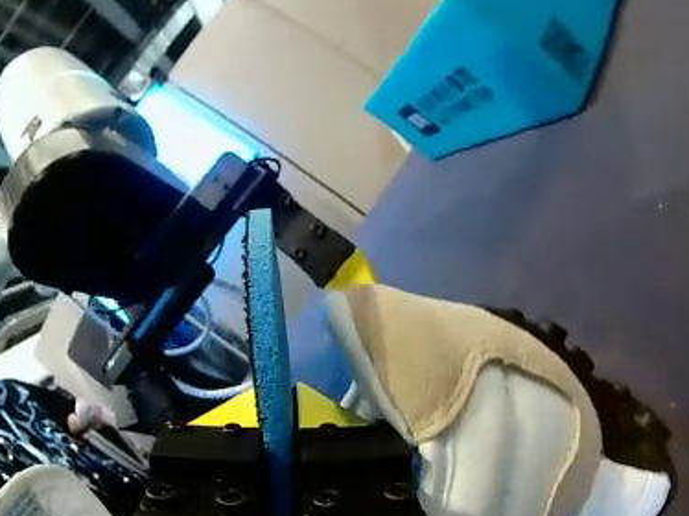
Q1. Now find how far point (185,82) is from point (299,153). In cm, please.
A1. 72.8

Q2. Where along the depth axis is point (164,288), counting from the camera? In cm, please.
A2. 17.7

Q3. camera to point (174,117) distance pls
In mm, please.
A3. 1628

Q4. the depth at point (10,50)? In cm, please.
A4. 292.9

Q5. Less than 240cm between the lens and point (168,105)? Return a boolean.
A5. true

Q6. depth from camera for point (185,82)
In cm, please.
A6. 175.8

